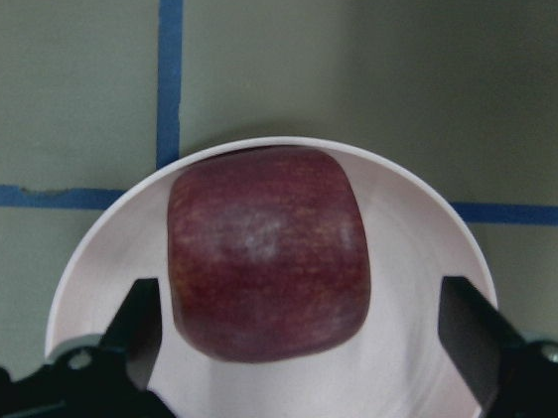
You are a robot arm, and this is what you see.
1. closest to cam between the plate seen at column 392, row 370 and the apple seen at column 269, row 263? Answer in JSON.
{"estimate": "apple"}
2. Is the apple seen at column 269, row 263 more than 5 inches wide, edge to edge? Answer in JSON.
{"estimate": false}
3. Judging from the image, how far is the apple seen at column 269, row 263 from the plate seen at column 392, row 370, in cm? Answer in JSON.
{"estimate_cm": 14.0}
